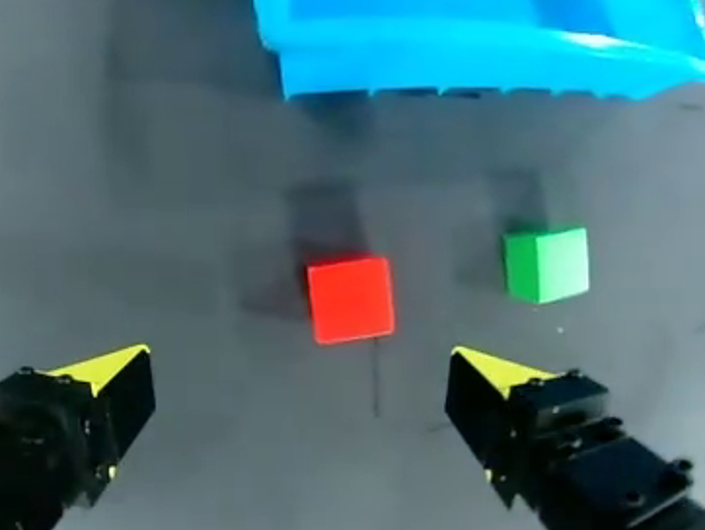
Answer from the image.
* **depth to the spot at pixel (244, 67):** 164 mm
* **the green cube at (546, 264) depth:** 161 mm
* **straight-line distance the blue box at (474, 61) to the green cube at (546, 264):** 87 mm
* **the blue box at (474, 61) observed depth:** 134 mm
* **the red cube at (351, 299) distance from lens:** 151 mm
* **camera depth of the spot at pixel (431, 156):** 178 mm
